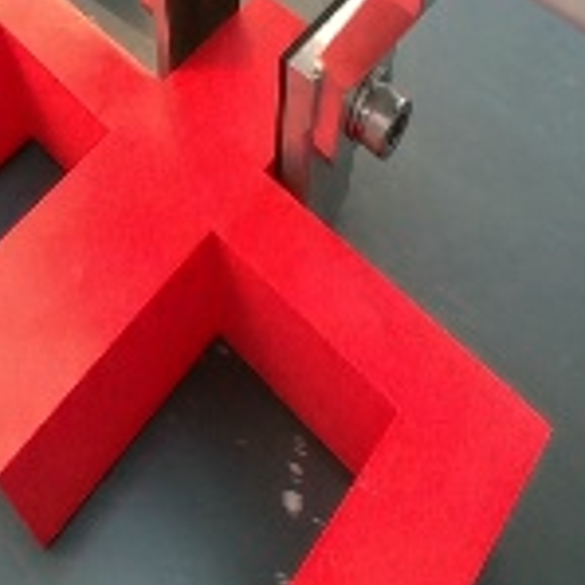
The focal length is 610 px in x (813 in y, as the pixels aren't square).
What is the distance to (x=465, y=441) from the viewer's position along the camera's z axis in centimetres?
11.0

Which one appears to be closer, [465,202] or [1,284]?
[1,284]

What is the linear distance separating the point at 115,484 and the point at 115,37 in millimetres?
111

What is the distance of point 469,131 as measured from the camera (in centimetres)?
17.5

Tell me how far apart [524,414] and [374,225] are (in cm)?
5.8

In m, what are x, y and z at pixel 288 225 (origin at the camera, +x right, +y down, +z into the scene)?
(-0.001, -0.010, 0.128)

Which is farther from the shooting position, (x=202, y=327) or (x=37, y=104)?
(x=37, y=104)

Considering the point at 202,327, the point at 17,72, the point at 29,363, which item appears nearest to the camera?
the point at 29,363

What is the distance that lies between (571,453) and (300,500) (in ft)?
0.189

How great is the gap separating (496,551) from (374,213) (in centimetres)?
6.7

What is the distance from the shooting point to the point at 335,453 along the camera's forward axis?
13.3 centimetres

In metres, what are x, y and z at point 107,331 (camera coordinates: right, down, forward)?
(-0.035, 0.006, 0.115)

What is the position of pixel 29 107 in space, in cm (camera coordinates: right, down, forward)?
(-7.5, -4.0, 16.7)

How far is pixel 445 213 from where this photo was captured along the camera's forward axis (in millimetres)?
163

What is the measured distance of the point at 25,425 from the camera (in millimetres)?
106

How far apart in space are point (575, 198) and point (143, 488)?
0.399ft

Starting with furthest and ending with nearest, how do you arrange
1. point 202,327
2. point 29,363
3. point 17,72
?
point 17,72 → point 202,327 → point 29,363

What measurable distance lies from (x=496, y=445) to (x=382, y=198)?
6.7 cm

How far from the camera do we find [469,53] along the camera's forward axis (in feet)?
0.620

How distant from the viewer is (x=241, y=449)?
0.435ft

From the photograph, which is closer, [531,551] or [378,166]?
[531,551]

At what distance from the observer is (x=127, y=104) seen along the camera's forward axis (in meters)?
0.139

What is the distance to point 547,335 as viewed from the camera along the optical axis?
0.149 m
